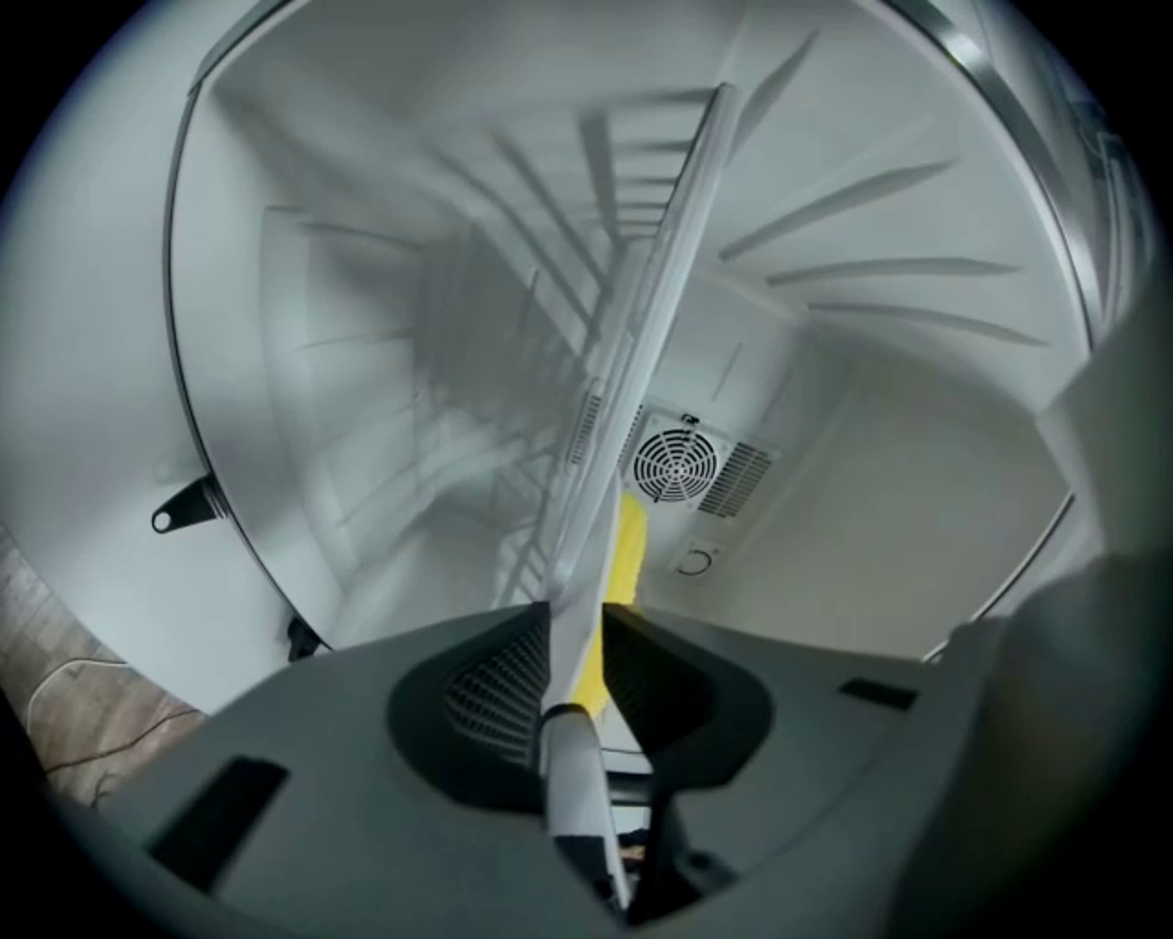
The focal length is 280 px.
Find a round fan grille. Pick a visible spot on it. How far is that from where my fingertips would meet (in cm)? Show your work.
Where the fingertips would meet: pixel (608, 598), depth ~ 11.0 cm
Round fan grille: pixel (673, 468), depth ~ 26.3 cm
Forward = object depth - fingertip depth = 26.3 - 11.0 = 15.3 cm
Right of the fingertips ~ 7.4 cm
Down from the fingertips ~ -5.6 cm
Distance = sqrt(forward**2 + right**2 + down**2) = sqrt(15.3**2 + 7.4**2 + (-5.6)**2) = 17.9 cm
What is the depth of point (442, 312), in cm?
20.7
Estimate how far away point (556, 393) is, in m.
0.243
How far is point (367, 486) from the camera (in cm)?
20.0
